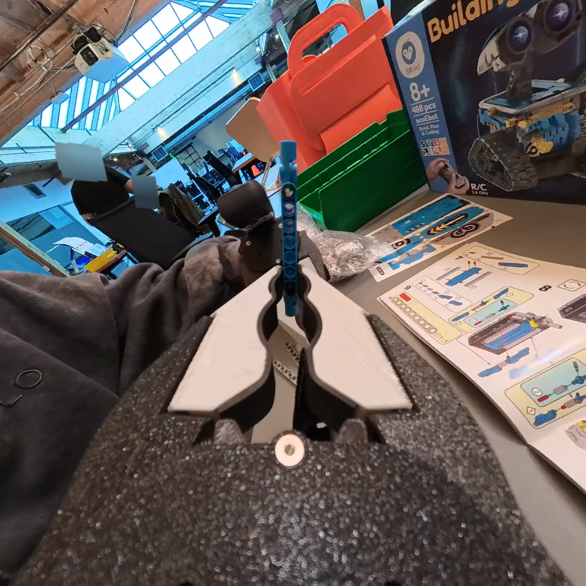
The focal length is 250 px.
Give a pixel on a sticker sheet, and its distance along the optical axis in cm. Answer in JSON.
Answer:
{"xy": [437, 228], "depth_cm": 34.4}

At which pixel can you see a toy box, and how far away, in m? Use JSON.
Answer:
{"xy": [491, 95], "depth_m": 0.253}

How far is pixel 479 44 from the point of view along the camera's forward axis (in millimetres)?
233

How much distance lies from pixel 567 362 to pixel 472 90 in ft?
0.932

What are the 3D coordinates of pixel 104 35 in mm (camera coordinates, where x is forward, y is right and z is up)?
(3179, -2437, 3325)

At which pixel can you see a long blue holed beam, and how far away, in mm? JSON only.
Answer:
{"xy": [288, 222], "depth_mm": 119}

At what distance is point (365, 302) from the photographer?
31.3 centimetres

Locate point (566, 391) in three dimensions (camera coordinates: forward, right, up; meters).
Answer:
(0.151, 0.168, -0.060)

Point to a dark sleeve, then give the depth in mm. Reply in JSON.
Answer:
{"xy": [95, 317], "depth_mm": 352}

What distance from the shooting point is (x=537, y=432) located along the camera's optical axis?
14.9 centimetres

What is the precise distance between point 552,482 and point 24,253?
6.186 m

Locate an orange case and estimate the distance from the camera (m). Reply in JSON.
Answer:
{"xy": [330, 95], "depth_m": 0.532}

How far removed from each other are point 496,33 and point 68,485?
62.9cm

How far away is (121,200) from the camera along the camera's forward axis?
1.798 metres

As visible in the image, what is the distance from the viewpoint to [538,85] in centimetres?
21.8

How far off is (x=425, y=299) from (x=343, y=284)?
0.400ft

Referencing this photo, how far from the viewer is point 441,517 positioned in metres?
0.043

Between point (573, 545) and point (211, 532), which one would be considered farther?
point (573, 545)

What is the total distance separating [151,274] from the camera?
16.05 inches

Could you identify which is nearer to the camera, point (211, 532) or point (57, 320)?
point (211, 532)

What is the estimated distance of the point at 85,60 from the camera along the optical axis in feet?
10.489

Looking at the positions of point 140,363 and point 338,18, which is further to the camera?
point 338,18

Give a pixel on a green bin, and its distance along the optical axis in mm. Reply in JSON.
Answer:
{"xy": [358, 187], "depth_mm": 412}
